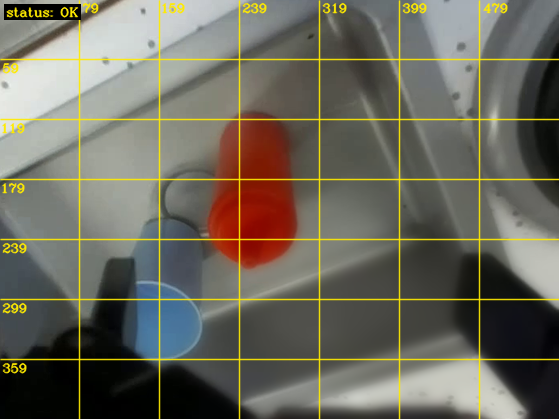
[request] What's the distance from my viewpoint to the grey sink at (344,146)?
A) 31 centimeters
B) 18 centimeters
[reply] A)
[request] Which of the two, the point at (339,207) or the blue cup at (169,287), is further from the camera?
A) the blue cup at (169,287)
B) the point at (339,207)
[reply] B)
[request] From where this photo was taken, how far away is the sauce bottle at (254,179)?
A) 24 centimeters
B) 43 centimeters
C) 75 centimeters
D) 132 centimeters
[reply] A)
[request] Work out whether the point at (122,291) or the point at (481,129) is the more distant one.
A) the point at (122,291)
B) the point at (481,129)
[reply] B)
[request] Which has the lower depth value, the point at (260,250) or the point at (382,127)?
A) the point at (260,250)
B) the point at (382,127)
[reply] A)
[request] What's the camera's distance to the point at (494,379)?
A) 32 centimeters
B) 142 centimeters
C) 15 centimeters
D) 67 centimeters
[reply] A)
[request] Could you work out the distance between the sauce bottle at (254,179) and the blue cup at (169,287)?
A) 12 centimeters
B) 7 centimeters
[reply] B)
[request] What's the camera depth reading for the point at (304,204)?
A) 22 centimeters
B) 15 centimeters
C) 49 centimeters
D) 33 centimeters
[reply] D)
